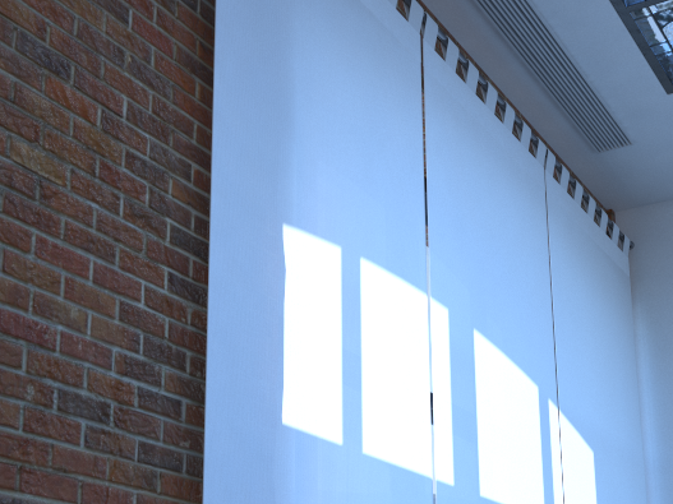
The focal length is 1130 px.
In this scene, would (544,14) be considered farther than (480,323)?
Yes

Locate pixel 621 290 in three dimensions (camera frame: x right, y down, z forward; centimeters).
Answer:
(159, 22, 644)

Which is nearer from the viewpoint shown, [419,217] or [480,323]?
[419,217]

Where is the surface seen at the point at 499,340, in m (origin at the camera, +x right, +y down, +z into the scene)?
(0.67, 0.36, 4.66)

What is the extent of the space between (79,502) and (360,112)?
6.24 ft

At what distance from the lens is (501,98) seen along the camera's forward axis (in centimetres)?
518

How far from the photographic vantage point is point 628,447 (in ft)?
19.8

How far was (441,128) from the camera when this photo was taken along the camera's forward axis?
4.52 meters

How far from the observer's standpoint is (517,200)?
17.0 feet

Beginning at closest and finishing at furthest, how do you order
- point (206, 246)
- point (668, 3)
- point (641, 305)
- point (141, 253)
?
1. point (141, 253)
2. point (206, 246)
3. point (668, 3)
4. point (641, 305)

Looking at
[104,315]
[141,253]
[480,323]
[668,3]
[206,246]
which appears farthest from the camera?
[668,3]

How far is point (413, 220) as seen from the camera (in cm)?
413

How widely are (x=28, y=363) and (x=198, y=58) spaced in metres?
1.18

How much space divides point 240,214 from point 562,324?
8.82 feet

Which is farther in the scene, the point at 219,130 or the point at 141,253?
the point at 219,130

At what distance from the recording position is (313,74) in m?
3.66

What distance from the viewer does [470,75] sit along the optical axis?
4.90 metres

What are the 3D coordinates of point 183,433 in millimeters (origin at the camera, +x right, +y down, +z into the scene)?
(-387, 457, 2820)

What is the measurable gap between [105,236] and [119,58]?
19.4 inches

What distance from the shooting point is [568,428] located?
206 inches

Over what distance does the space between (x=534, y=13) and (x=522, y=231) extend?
0.93 metres

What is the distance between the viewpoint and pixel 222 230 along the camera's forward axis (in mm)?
3027

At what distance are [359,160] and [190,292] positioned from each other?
1.06 metres
